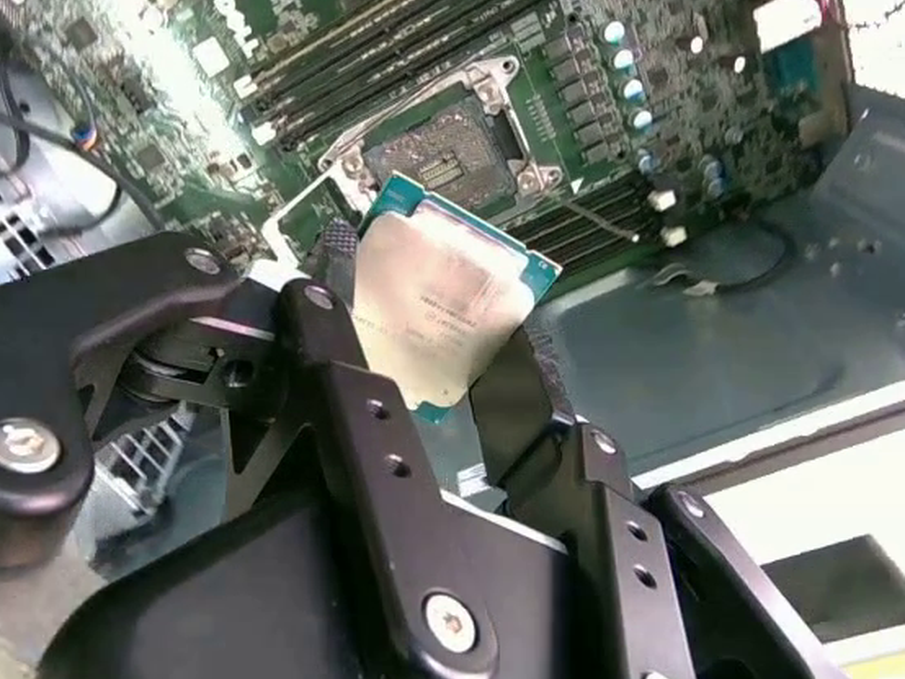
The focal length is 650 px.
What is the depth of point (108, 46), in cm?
28.8
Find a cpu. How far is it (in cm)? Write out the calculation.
Pixel: (440, 304)
Opposite edges: (355, 258), (500, 345)
Size in the image = sqrt((500 - 355)^2 + (345 - 258)^2) = 169 px
Real size: about 4.0 cm
Distance from the camera = focal length * real size / size in the image = 650 * 4.0 / 169 = 15.4 cm
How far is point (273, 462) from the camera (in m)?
0.093
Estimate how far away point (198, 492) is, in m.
0.378
